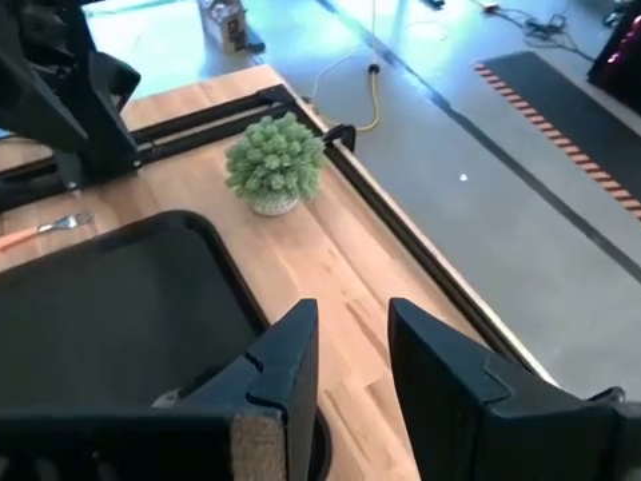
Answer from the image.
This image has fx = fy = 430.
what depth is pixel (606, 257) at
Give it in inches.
70.2 inches.

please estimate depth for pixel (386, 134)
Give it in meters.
2.156 meters.

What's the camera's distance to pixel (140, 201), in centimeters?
71.3 centimeters.

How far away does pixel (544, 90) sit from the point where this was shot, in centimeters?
245.5 centimeters.

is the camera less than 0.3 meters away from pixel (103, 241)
No.

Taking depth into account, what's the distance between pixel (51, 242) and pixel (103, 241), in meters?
0.088 meters.

